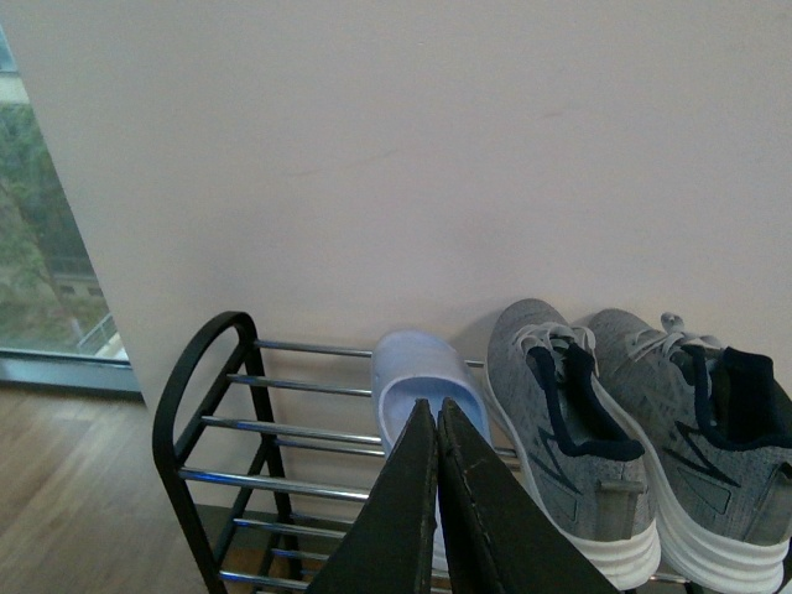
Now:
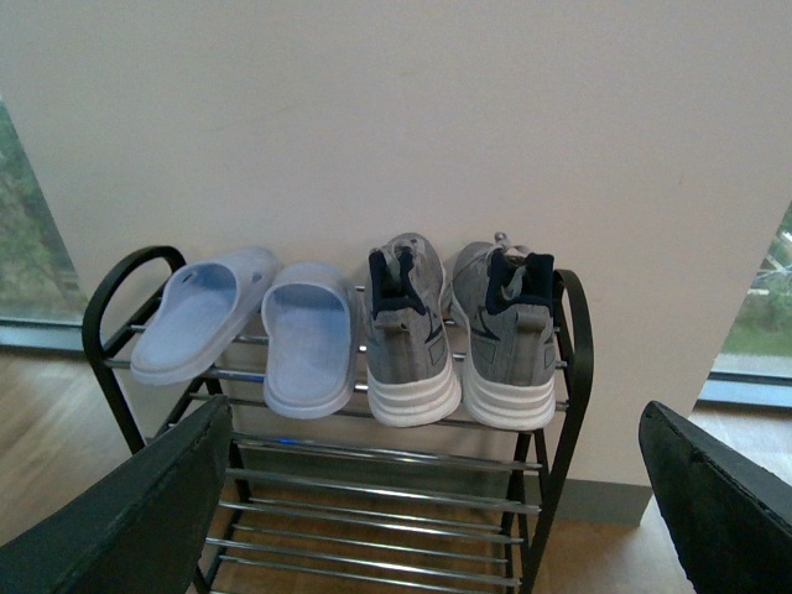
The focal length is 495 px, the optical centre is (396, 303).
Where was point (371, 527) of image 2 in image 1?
hidden
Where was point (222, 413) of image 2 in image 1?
on the gripper
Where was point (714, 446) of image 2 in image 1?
on the gripper
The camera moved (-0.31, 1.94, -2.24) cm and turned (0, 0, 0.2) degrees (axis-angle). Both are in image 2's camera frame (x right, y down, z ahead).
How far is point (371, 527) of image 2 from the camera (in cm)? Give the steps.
In image 1: hidden, so can't triangulate
Depth ≈ 85.9 cm
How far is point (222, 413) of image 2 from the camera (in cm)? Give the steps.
In image 1: it moves with the camera, so can't triangulate
Depth ≈ 9.4 cm
